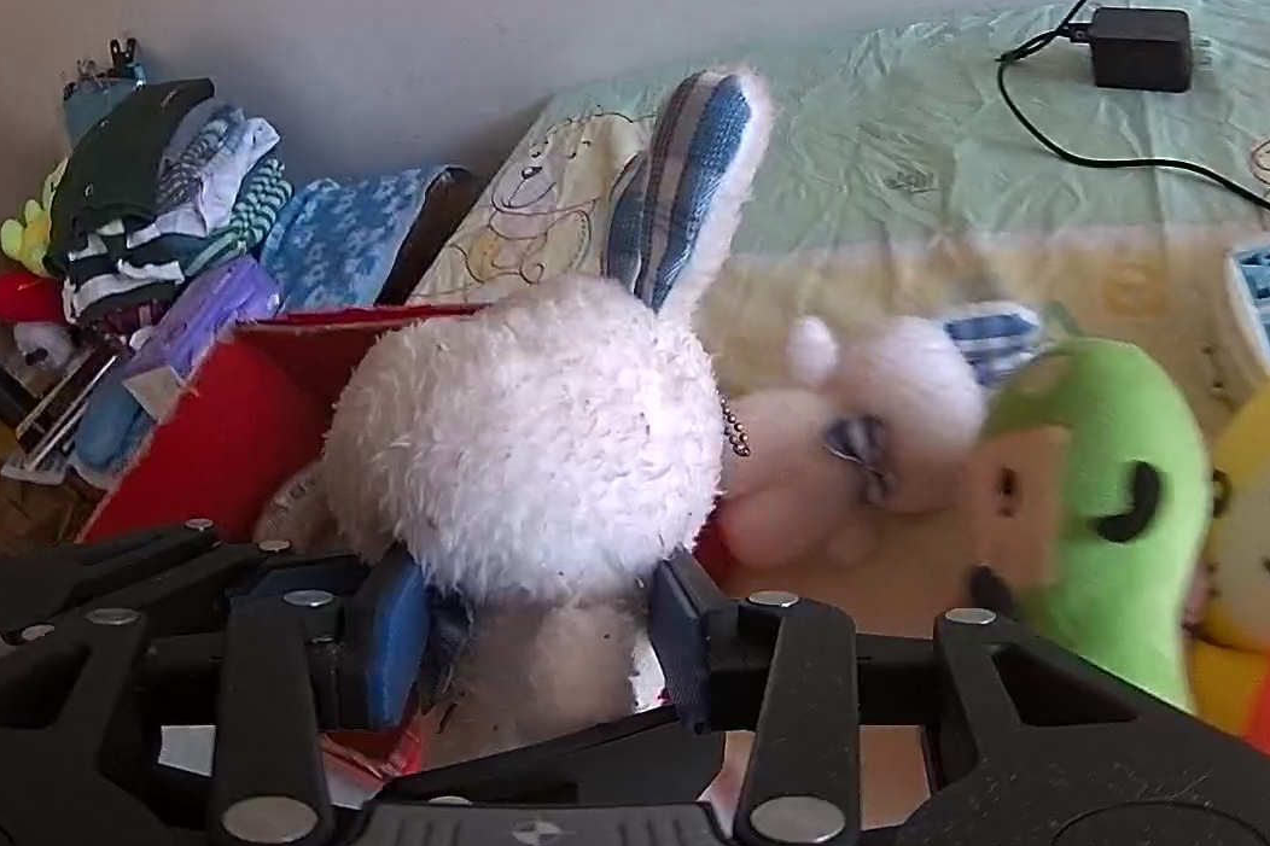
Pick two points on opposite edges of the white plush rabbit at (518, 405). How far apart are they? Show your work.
Real size: about 5.8 cm
Opposite edges: (348, 382), (725, 435)
Size in the image = sqrt((725 - 348)^2 + (435 - 382)^2) = 381 px
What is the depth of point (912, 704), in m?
0.08
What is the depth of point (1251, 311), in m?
0.28
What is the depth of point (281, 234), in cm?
98.5
